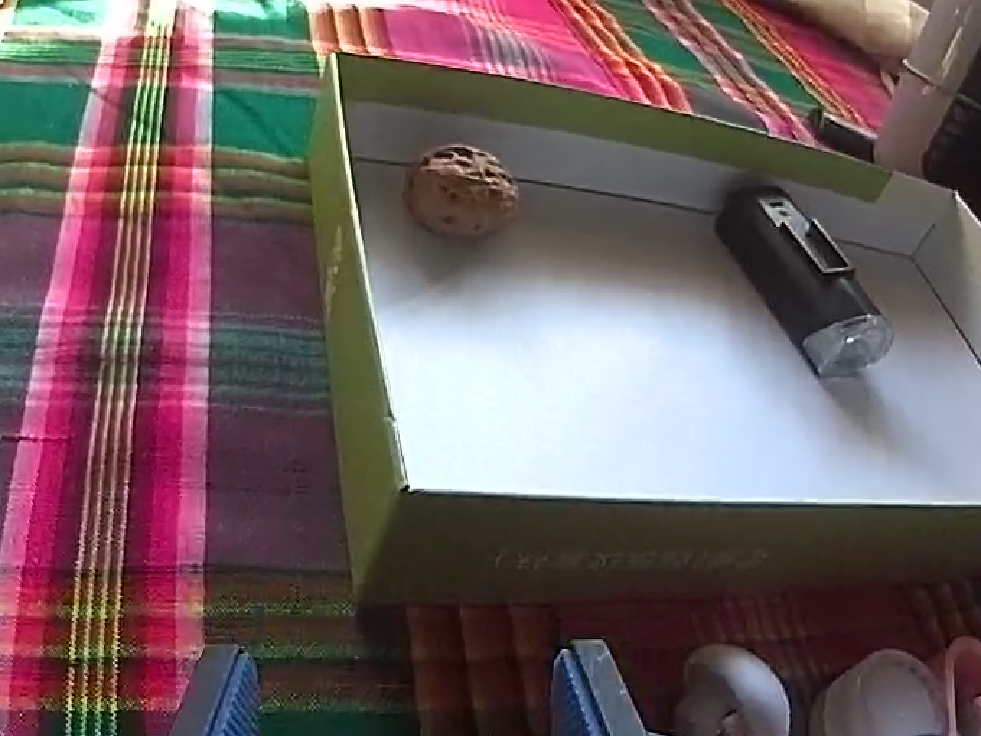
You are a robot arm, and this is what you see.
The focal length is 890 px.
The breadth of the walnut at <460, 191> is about 3 centimeters.
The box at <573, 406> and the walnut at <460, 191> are 6 centimeters apart.
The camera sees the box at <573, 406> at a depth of 21 centimeters.
